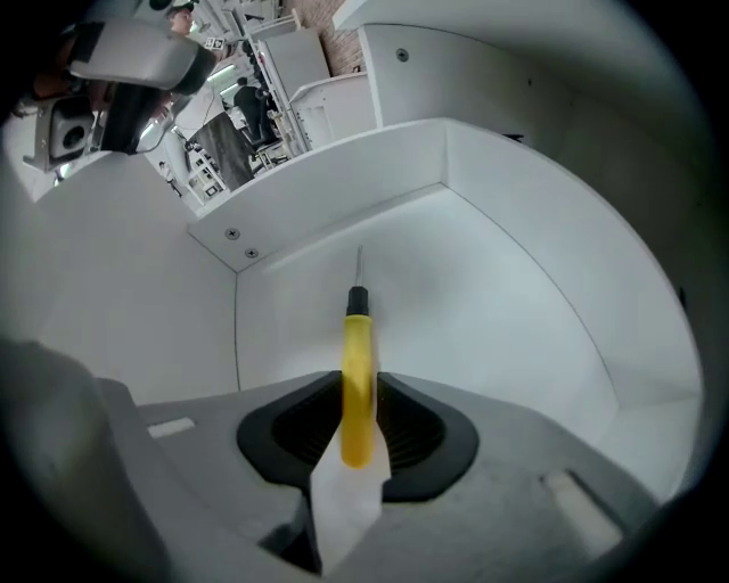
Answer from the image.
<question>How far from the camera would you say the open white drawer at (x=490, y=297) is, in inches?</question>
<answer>4.6 inches</answer>
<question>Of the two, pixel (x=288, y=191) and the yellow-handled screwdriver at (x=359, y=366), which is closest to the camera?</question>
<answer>the yellow-handled screwdriver at (x=359, y=366)</answer>
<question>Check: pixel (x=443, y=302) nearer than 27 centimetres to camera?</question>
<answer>yes</answer>
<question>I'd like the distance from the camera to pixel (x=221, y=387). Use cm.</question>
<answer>10.6 centimetres</answer>
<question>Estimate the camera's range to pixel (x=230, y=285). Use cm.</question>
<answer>16.4 centimetres</answer>
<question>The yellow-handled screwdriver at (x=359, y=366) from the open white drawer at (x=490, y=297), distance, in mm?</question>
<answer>112 millimetres</answer>
